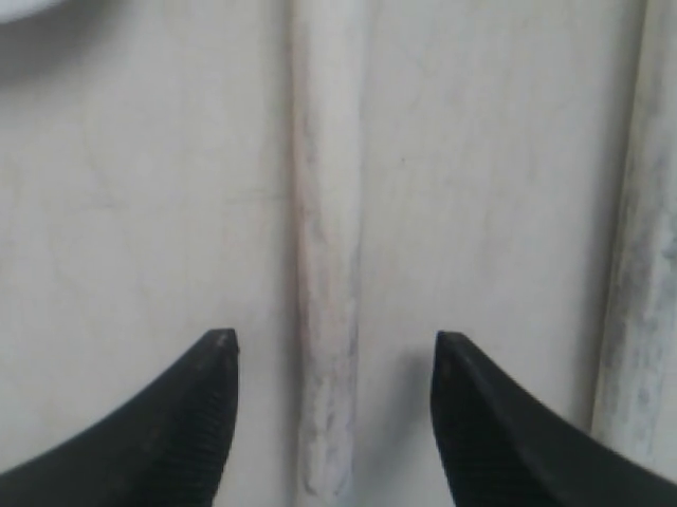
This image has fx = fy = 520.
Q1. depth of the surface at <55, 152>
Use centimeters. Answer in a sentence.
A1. The range from the camera to the surface at <55, 152> is 11.0 centimeters.

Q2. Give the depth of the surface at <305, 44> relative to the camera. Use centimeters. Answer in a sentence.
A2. The range from the camera to the surface at <305, 44> is 10.6 centimeters.

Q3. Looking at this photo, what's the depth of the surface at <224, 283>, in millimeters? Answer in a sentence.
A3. In this image, the depth of the surface at <224, 283> is roughly 122 millimeters.

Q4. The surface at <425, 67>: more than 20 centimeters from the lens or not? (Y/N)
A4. N

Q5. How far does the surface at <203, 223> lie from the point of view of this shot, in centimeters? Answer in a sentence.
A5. From the viewpoint of this photo, the surface at <203, 223> is 11.7 centimeters away.

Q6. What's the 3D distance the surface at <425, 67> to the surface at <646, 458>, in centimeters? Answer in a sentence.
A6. Between the surface at <425, 67> and the surface at <646, 458>, the distance is 11.5 centimeters.

